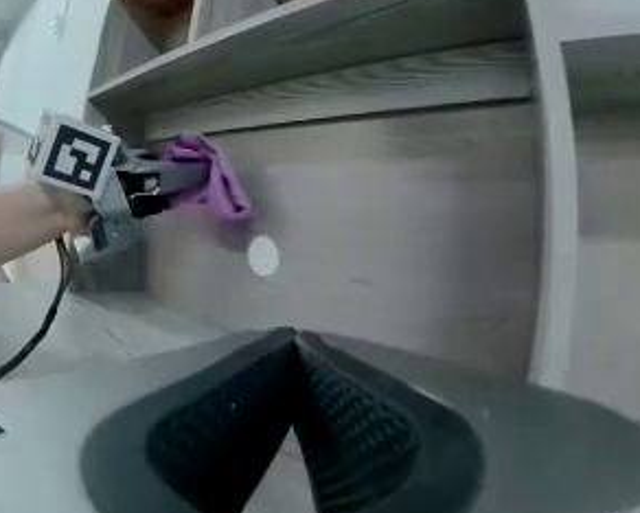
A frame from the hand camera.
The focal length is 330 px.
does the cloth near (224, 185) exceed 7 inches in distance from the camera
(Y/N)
Y
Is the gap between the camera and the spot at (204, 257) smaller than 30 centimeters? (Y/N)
N
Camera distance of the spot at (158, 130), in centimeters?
Roughly 50.3 centimeters
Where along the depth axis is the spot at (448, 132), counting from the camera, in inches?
Roughly 11.1 inches
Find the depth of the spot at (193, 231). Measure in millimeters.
Roughly 484 millimeters
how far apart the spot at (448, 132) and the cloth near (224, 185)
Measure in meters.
Roughly 0.255 meters
